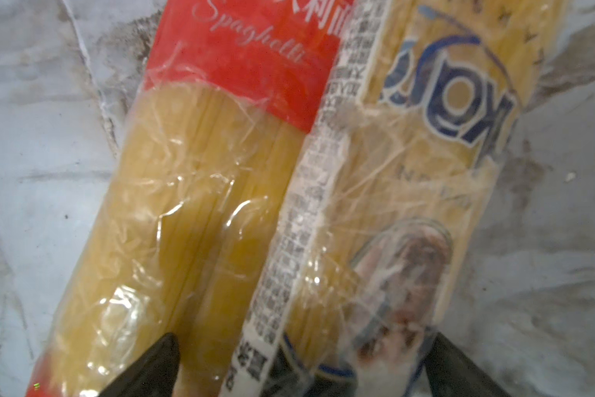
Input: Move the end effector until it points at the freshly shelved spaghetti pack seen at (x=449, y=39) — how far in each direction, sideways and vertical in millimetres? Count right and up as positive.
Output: 35, 91
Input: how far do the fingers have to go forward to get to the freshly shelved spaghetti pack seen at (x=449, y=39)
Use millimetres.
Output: 7
